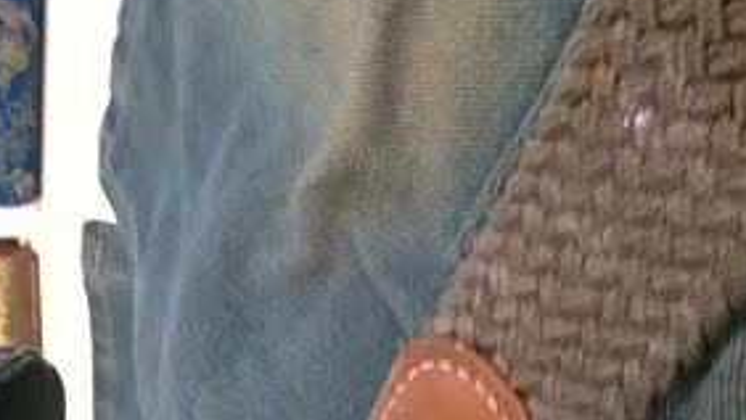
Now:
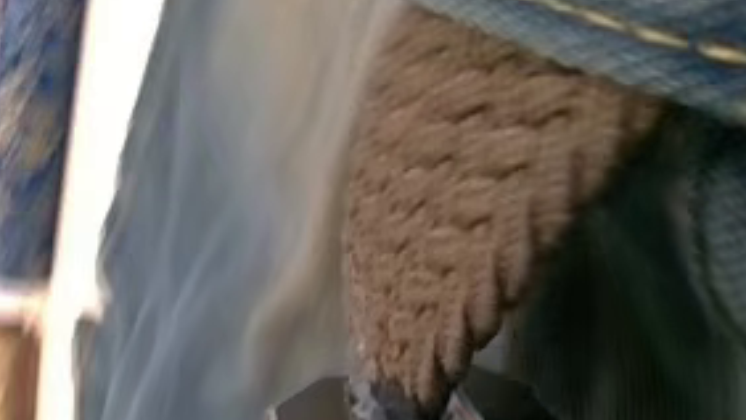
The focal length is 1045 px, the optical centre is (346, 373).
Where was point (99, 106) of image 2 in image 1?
out of view
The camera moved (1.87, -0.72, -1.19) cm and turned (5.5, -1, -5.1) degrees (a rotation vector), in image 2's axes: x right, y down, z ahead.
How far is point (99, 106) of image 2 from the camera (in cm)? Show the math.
In image 1: out of view, so can't triangulate
Depth ≈ 55.2 cm
